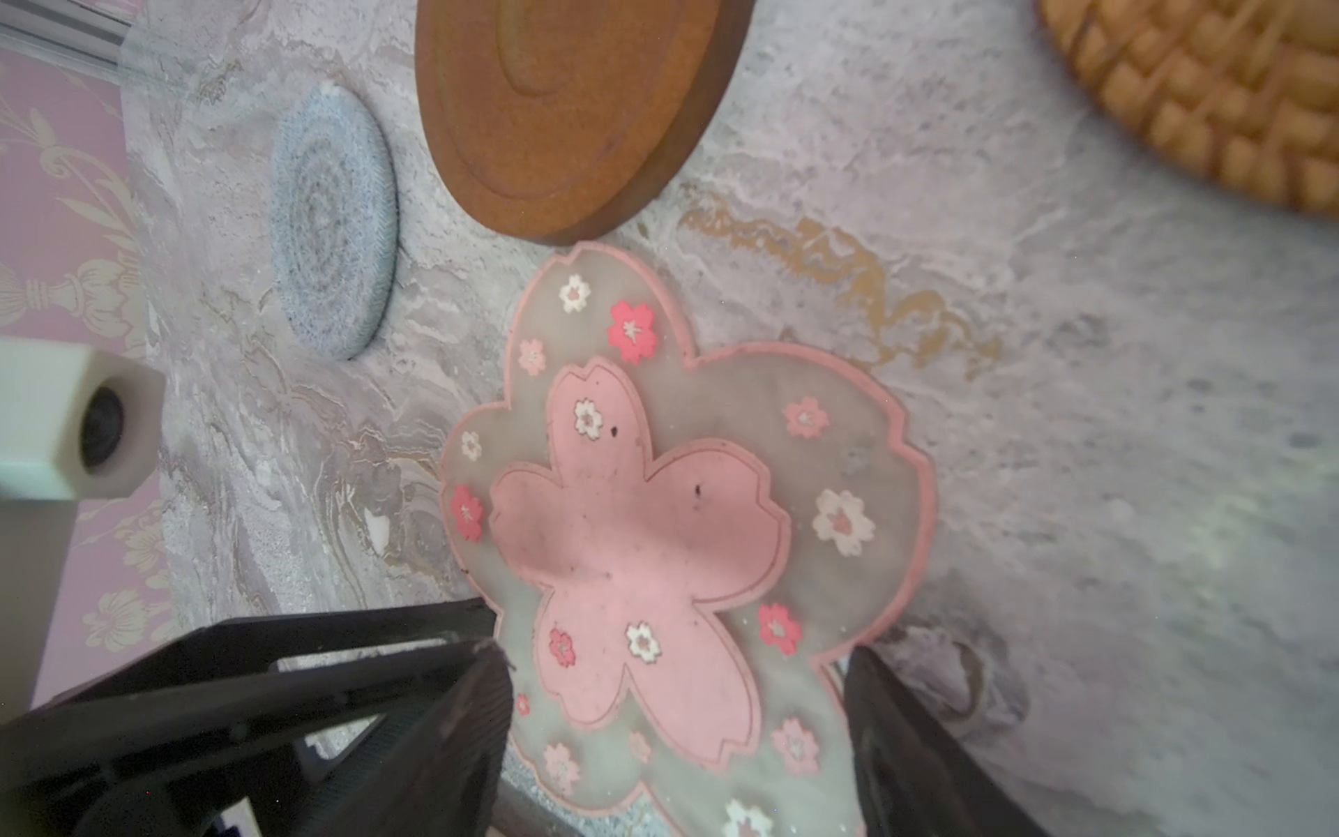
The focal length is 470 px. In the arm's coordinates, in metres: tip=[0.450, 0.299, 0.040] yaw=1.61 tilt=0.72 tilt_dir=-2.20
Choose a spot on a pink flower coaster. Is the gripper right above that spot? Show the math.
Pink flower coaster: pixel (690, 510)
Where the gripper would land: (716, 632)
Offset right in the picture ≈ -0.006 m
Offset up in the picture ≈ 0.026 m
Picture right, in the arm's axes = (cos(yaw), sin(yaw)) = (cos(1.61), sin(1.61)) = (-0.039, 0.999)
Picture up, in the arm's axes = (-sin(yaw), cos(yaw)) = (-0.999, -0.039)
Move = offset right * picture right + offset up * picture up = -0.006 * (-0.039, 0.999) + 0.026 * (-0.999, -0.039) = (-0.026, -0.007) m
New position = tip + move = (0.450, 0.299) + (-0.026, -0.007) = (0.424, 0.292) m
Length of the move = sqrt((-0.026)^2 + (-0.007)^2) = 0.027 m
Lined up (within 0.02 m)? 0.027 >= 0.02, so no
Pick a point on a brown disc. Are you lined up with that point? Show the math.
Brown disc: pixel (569, 94)
Where the gripper would land: (716, 632)
Offset right in the picture ≈ -0.035 m
Offset up in the picture ≈ 0.121 m
Picture right, in the arm's axes = (cos(yaw), sin(yaw)) = (cos(1.61), sin(1.61)) = (-0.039, 0.999)
Picture up, in the arm's axes = (-sin(yaw), cos(yaw)) = (-0.999, -0.039)
Move = offset right * picture right + offset up * picture up = -0.035 * (-0.039, 0.999) + 0.121 * (-0.999, -0.039) = (-0.120, -0.040) m
New position = tip + move = (0.450, 0.299) + (-0.120, -0.040) = (0.330, 0.259) m
Length of the move = sqrt((-0.120)^2 + (-0.040)^2) = 0.126 m
Lined up (within 0.02 m)? 0.126 >= 0.02, so no
